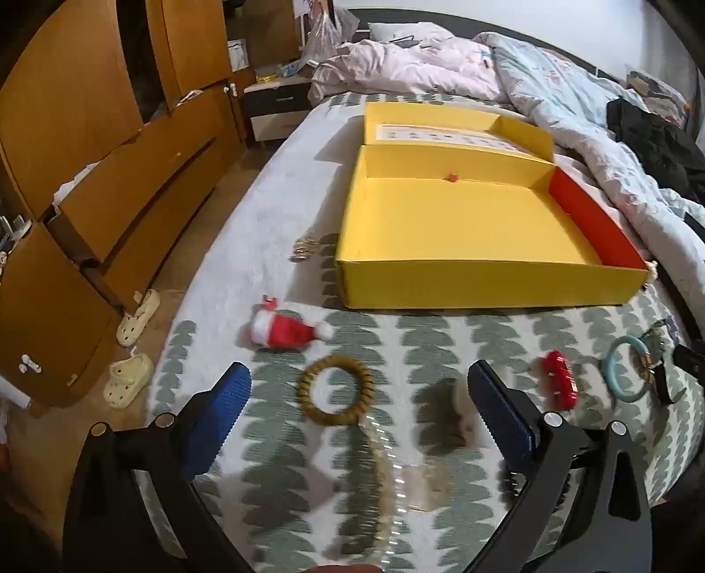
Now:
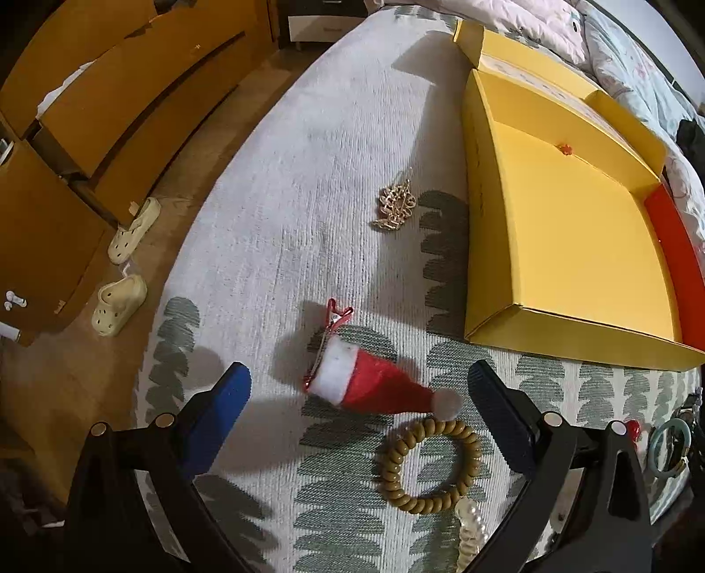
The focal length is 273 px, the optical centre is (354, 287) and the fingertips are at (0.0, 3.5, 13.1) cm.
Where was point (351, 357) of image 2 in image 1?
[269, 314]
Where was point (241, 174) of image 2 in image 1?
[219, 249]
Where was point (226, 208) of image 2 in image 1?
[210, 269]
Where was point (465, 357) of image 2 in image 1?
[350, 318]
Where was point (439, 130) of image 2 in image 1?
[338, 196]
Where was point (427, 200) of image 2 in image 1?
[325, 240]
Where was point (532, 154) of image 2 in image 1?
[413, 191]
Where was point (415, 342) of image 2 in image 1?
[315, 313]
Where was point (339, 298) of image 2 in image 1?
[270, 295]
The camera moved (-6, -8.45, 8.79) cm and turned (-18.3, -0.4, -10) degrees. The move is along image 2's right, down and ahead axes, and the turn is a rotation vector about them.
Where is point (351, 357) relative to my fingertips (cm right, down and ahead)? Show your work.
Match in image 1: (269, 314)
Lens distortion: small
Corrected for the turn = (269, 314) rotated by (18.3, 0.4, 10) degrees = (273, 211)
Disparity in y = 211 − 357 = -146 px
Pixels from centre = 211 − 287 = -76 px
Depth = (focal length × move down − pixels from centre × move ahead) / disparity = (273 × (-8.45) − (-76) × 8.79) / (-146) = (-2306.85 − (-668.04)) / (-146) = -1638.81 / (-146) = 11.2 cm
Right of the camera = (x − centre x) × depth / focal length = (351 − 354) × 11.2 / 273 = -0.1 cm
Down from the camera = (y − centre y) × depth / focal length = (357 − 287) × 11.2 / 273 = 2.9 cm
From the fingertips = (right, down, depth) − fingertips = (-0.1, 2.9, 11.2) − (0.0, 3.5, 13.1) = (-0.1, -0.6, -1.9) cm
Between the fingers? maybe
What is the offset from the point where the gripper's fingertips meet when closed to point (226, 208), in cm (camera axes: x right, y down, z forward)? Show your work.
Match in image 1: (210, 269)
Lens distortion: large, but it has little effect on this depth
Corrected for the turn = (210, 269) rotated by (18.3, 0.4, 10) degrees = (213, 149)
Disparity in y = 149 − 208 = -59 px
Pixels from centre = 149 − 287 = -138 px
Depth = (focal length × move down − pixels from centre × move ahead) / disparity = (273 × (-8.45) − (-138) × 8.79) / (-59) = (-2306.85 − (-1213.02)) / (-59) = -1093.83 / (-59) = 18.5 cm
Right of the camera ≈ -9.7 cm
Down from the camera ≈ -6.0 cm
From the fingertips = (right, down, depth) − fingertips = (-9.7, -6.0, 18.5) − (0.0, 3.5, 13.1) = (-9.7, -9.5, 5.4) cm
Between the fingers? no
